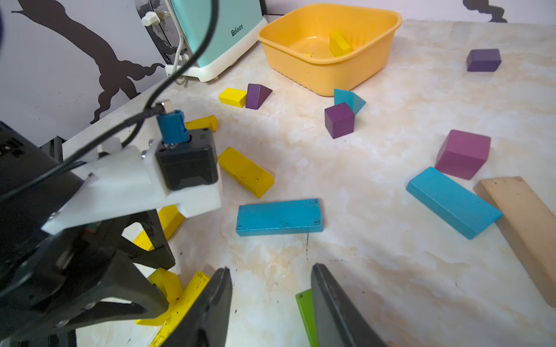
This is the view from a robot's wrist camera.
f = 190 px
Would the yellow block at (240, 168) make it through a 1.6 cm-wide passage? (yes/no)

no

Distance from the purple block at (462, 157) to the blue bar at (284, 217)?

17.7 cm

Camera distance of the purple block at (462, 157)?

18.3 cm

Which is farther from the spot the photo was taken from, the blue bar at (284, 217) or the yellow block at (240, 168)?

the yellow block

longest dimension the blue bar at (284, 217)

9.0 cm

